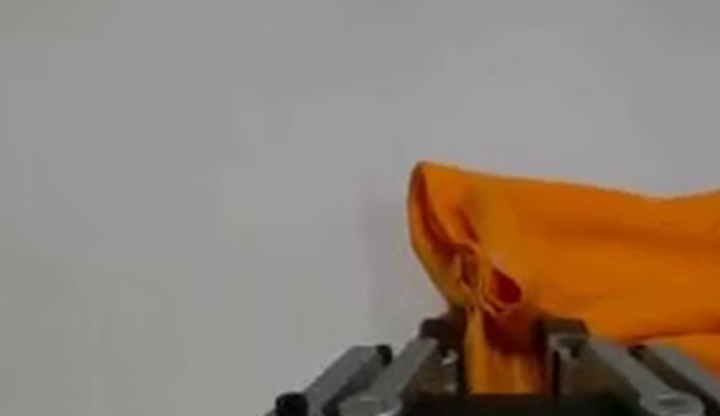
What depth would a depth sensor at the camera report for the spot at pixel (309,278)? 23.4 cm.
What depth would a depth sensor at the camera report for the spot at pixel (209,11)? 36.9 cm.
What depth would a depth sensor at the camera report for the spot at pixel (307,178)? 27.3 cm.
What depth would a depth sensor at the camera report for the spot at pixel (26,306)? 21.7 cm.
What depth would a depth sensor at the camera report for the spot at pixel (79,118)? 28.7 cm.
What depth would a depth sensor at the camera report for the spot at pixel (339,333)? 21.8 cm.
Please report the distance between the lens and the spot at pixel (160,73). 31.9 cm.
